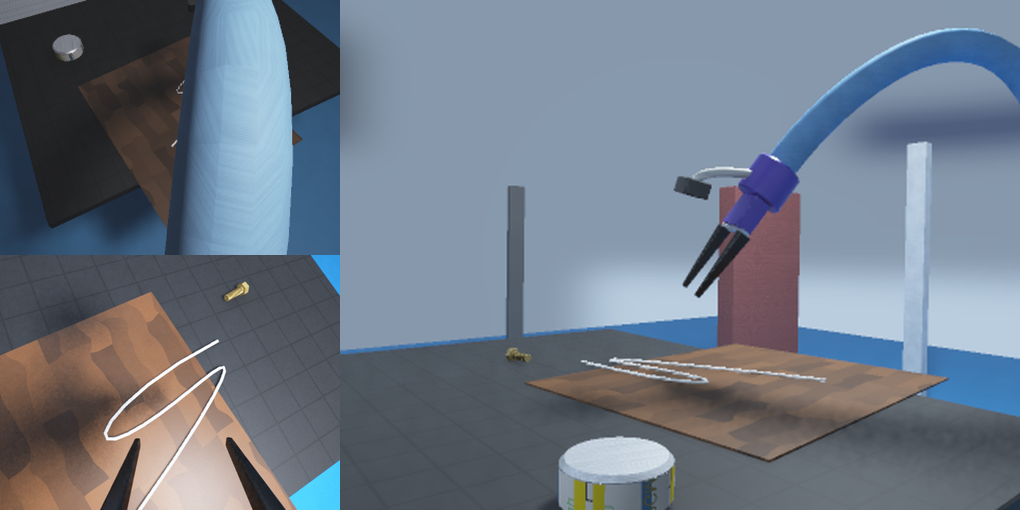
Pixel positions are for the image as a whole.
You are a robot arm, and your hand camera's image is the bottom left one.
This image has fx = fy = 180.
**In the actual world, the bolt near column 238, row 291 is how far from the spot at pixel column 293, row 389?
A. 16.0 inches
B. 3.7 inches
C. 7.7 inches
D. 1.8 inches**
C.

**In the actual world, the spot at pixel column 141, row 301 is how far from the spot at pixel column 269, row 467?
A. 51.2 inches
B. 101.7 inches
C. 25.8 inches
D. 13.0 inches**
D.

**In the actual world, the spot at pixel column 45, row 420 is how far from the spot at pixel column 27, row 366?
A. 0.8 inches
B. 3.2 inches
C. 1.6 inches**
B.

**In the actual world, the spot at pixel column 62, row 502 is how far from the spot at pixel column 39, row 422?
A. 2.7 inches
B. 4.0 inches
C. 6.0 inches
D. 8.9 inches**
B.

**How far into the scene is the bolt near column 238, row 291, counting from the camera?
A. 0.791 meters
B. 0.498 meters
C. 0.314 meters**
C.

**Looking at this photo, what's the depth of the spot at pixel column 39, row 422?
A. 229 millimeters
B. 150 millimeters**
A.

